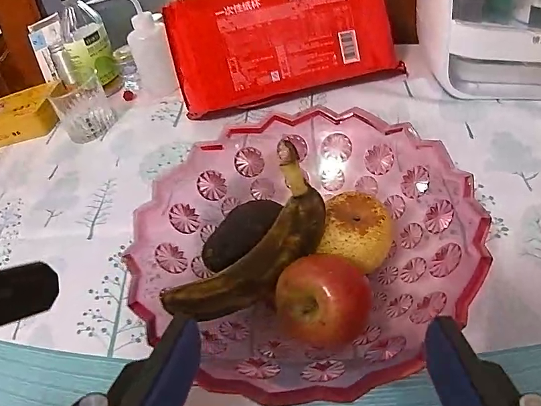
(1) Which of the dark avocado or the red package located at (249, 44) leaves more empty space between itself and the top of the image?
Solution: the dark avocado
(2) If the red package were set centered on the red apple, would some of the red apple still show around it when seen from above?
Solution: no
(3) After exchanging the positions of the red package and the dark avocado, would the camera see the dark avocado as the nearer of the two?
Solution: no
